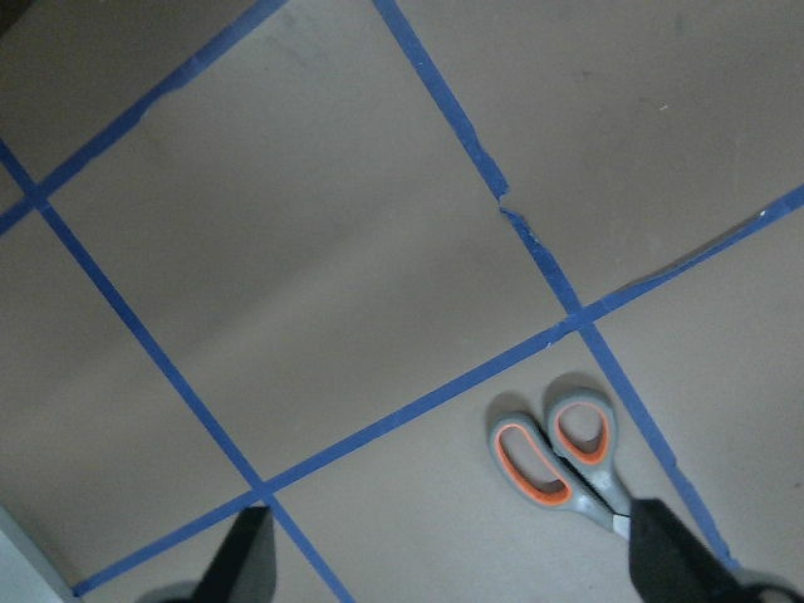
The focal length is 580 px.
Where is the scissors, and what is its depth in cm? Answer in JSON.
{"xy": [584, 486], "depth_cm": 35.7}
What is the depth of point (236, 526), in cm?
13.3
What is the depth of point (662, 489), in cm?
35.9
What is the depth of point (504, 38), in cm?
29.9
